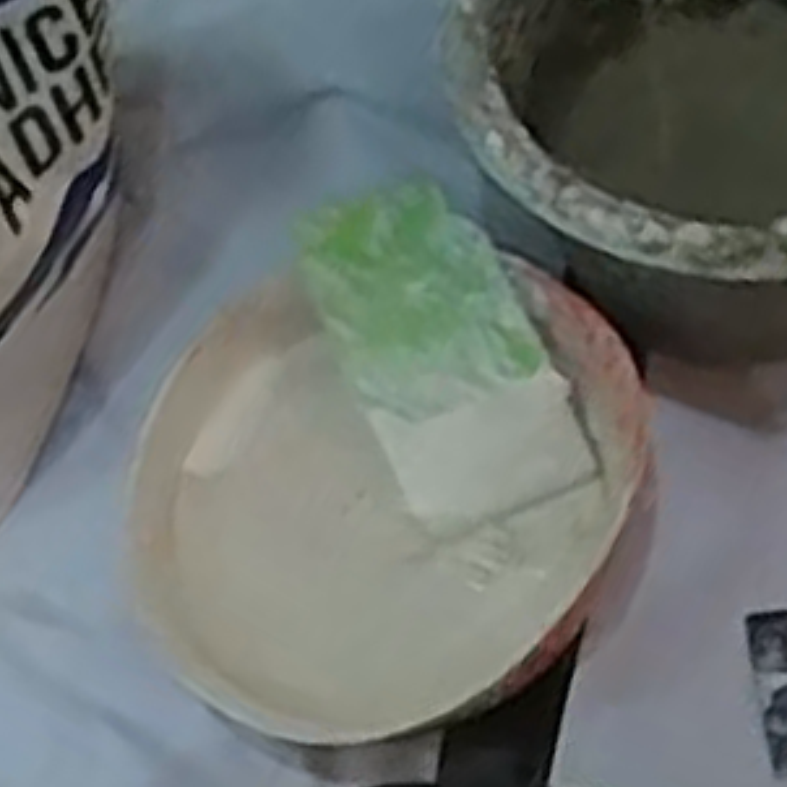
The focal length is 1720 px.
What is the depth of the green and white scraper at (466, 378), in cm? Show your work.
Opposite edges: (364, 193), (523, 511)
Physical size ≈ 15.1 cm
Apparent size = √((523 - 364)² + (511 - 193)²) = 356 px
Depth = focal length · physical size / apparent size = 1720 · 15.1 / 356 = 73.0 cm
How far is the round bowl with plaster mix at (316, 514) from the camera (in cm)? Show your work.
Opposite edges: (130, 484), (644, 484)
Physical size ≈ 21.1 cm
Apparent size = 644 - 130 = 514 px
Depth = focal length · physical size / apparent size = 1720 · 21.1 / 514 = 70.6 cm
